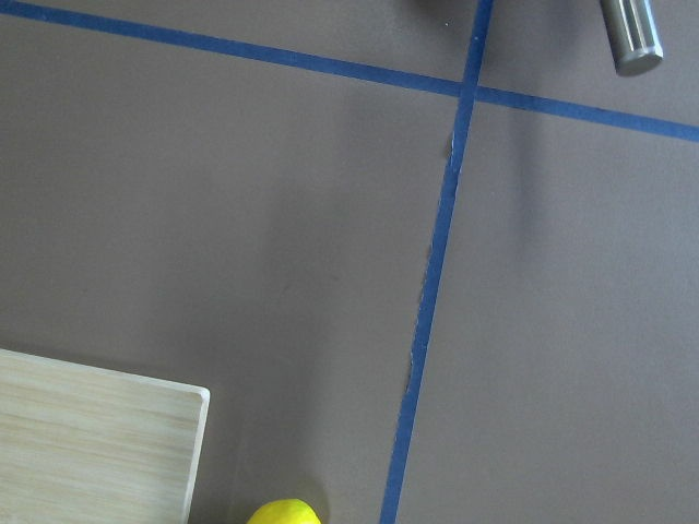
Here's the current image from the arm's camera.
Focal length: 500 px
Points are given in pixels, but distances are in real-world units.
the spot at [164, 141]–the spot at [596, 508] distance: 0.378 m
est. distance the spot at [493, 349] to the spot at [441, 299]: 0.048 m
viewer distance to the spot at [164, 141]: 0.342 m
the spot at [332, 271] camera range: 0.339 m
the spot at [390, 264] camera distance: 0.338 m
